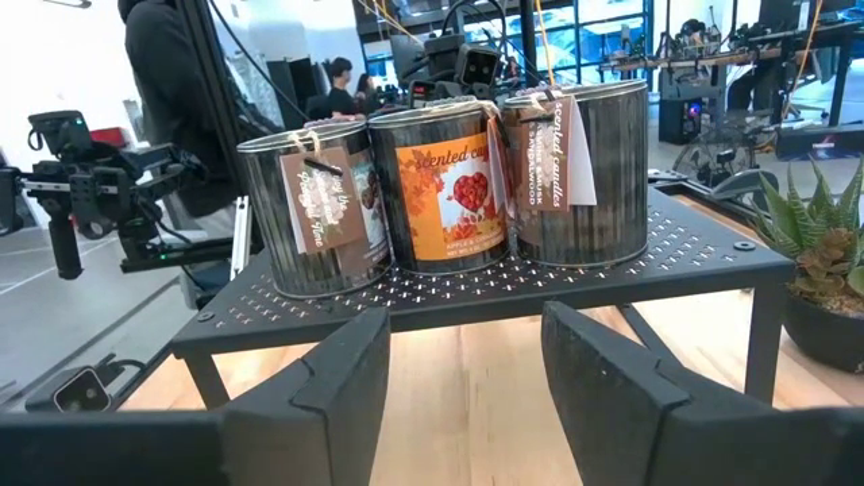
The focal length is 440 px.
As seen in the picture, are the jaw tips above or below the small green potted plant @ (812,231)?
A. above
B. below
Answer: B.
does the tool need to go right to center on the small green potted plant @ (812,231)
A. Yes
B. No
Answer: A.
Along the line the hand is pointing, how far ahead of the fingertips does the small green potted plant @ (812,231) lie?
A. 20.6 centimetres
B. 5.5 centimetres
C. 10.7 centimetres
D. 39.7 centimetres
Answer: A.
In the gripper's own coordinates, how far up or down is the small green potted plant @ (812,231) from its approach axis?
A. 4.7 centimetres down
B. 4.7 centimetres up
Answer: A.
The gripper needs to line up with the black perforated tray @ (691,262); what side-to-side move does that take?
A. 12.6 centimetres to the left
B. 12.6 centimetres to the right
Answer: B.
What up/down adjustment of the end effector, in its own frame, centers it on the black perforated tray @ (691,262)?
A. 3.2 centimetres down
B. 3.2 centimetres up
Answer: A.
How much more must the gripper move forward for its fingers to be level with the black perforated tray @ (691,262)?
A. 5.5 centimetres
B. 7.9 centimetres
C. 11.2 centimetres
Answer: C.
